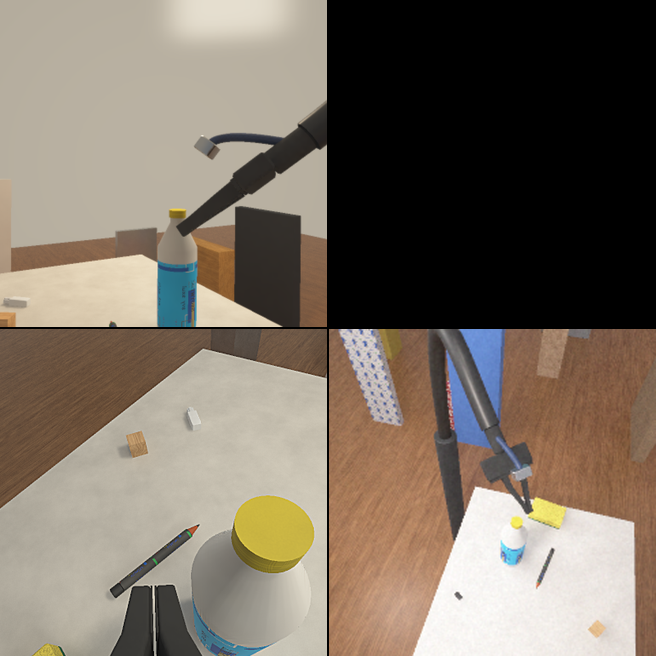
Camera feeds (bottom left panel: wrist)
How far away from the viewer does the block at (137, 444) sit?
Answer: 0.42 m
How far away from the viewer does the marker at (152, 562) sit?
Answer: 0.31 m
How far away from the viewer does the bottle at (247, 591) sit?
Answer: 0.12 m
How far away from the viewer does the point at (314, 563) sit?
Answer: 0.30 m
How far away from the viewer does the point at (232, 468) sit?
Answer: 0.40 m
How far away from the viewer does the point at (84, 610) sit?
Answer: 0.30 m
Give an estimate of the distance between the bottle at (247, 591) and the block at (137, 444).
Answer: 0.34 m
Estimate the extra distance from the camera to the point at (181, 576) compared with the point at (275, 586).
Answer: 0.19 m
